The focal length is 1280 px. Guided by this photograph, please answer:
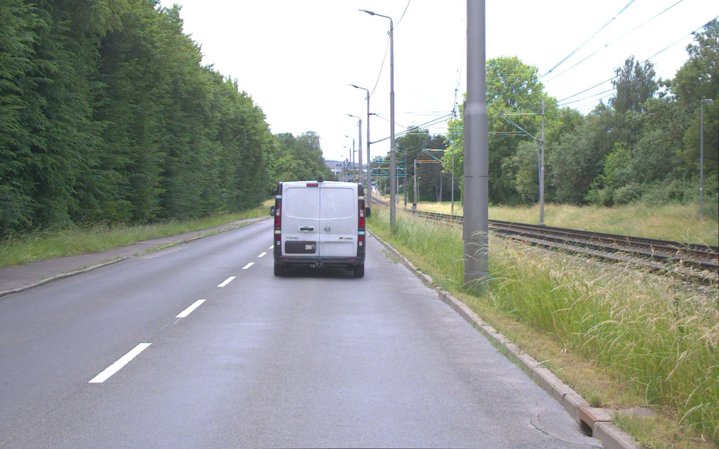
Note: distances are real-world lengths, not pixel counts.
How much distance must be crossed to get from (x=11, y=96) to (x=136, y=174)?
87.2 feet

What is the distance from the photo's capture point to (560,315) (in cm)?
1343

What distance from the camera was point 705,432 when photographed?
802 centimetres

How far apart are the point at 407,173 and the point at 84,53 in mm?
15988

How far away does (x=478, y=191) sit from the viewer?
2185cm

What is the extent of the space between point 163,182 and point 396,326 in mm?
46505

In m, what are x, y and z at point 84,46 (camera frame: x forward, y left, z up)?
(44.24, 9.39, 5.95)

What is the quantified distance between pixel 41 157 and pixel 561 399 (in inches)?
1203

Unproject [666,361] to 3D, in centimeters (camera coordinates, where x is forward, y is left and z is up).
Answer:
(833, -201, -91)

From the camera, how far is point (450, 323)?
651 inches

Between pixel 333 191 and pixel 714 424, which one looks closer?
pixel 714 424

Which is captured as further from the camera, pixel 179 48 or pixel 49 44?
pixel 179 48

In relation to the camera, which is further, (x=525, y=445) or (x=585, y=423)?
(x=585, y=423)

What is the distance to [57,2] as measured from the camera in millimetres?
40752

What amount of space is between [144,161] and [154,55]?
4653mm

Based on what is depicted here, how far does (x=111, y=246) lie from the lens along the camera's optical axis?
40082mm

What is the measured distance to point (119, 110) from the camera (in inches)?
1983

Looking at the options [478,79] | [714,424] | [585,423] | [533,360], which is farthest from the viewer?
[478,79]

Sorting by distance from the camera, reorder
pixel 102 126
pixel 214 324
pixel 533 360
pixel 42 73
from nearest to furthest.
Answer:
1. pixel 533 360
2. pixel 214 324
3. pixel 42 73
4. pixel 102 126

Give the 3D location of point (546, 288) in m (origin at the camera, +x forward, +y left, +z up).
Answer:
(13.42, -1.98, -0.71)

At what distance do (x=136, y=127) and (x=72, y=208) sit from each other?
970 centimetres

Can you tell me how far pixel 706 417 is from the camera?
26.9 feet

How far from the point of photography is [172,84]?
208 ft
